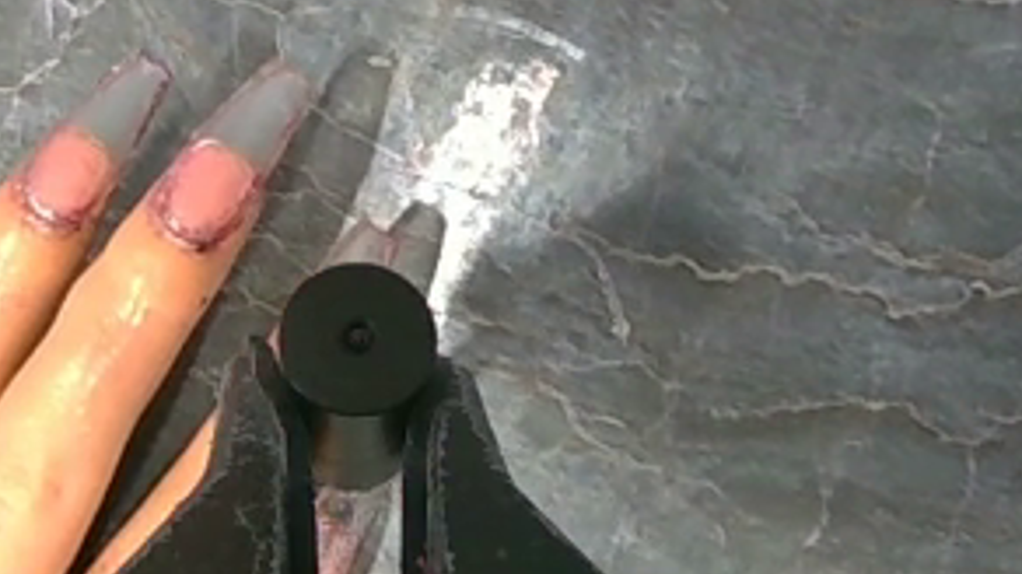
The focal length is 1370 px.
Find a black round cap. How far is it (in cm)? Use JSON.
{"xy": [355, 323], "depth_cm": 13.0}
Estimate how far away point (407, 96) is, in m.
0.17
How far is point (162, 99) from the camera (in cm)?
16.9
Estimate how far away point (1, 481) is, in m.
0.17
